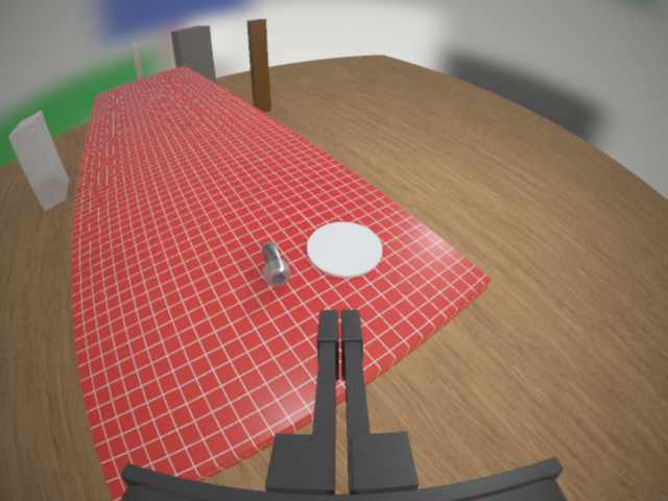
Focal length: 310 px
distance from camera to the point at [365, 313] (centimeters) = 34.3
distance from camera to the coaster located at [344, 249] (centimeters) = 40.6
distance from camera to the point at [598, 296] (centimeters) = 130.7
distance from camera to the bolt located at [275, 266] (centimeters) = 34.7
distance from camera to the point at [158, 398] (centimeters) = 25.8
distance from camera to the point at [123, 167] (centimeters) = 57.4
